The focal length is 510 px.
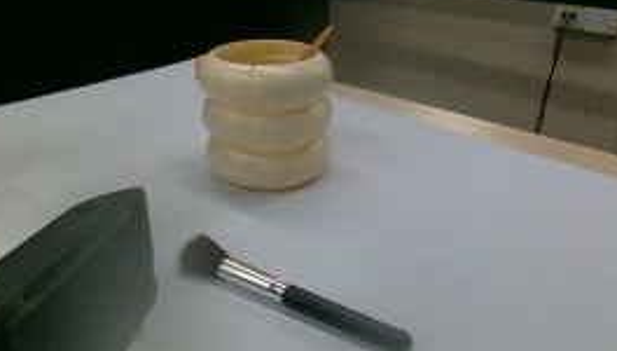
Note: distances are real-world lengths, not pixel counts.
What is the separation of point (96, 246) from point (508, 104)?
1629 millimetres

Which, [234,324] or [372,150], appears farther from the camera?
[372,150]

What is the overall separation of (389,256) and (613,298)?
134 millimetres

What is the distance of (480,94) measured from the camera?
1596 millimetres

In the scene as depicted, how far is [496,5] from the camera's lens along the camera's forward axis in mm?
1463

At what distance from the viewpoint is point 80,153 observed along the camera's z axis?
0.470m

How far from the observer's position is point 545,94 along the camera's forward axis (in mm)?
1464

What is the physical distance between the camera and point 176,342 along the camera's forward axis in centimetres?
26.6

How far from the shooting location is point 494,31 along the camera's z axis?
4.897ft

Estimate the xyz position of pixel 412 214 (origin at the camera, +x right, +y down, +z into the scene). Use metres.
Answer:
(0.077, 0.028, 0.368)

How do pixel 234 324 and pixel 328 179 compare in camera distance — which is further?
pixel 328 179

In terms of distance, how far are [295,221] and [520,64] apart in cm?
134.0

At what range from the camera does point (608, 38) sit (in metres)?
1.302

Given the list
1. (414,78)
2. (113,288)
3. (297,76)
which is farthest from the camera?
(414,78)

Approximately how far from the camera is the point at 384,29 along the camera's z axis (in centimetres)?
174.0

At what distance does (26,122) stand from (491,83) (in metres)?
1.352

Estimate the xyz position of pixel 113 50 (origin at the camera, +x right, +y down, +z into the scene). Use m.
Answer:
(-0.365, -0.236, 0.987)

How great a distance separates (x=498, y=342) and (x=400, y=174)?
0.621 ft

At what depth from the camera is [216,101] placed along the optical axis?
0.381 meters

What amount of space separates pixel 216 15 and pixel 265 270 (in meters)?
0.964

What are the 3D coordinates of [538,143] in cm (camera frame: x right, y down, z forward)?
(24.6, -3.4, 52.4)

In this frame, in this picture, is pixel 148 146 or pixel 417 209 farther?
pixel 148 146

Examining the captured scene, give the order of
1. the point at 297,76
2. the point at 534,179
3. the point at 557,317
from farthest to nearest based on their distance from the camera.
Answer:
the point at 534,179 > the point at 297,76 > the point at 557,317
